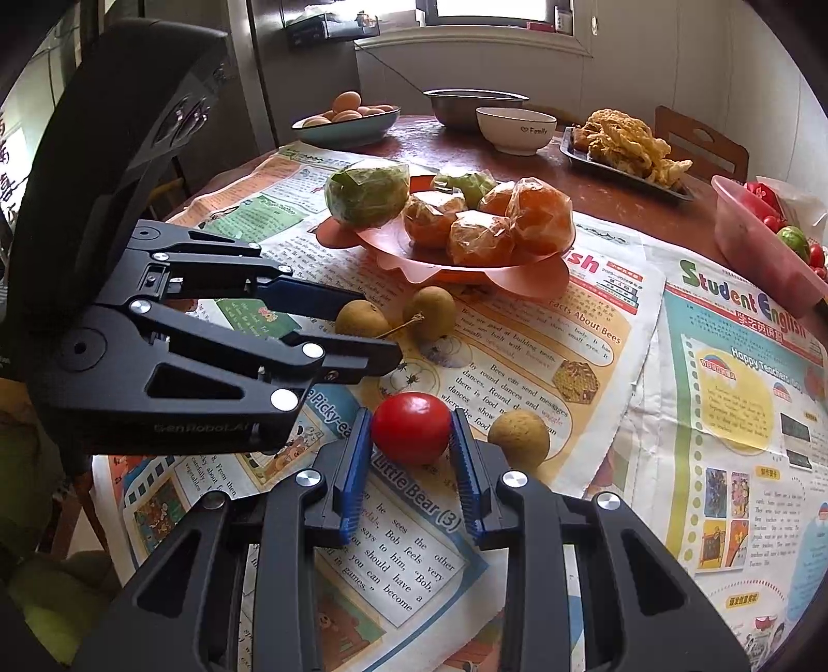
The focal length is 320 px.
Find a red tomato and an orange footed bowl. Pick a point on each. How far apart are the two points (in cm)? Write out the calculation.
Red tomato: at (412, 423), depth ≈ 10.6 cm
Orange footed bowl: at (533, 276), depth ≈ 15.0 cm
Gap in the image plane ≈ 8.7 cm
Depth gap = 15.0 − 10.6 = 4.4 cm
Straight-line distance = √(gap in the image plane² + depth gap²) = √(8.7² + 4.4²) = 9.7 cm
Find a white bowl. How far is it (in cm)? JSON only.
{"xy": [516, 132], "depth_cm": 32.5}
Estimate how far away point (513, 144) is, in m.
0.348
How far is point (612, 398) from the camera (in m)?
0.129
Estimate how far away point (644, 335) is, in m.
0.151
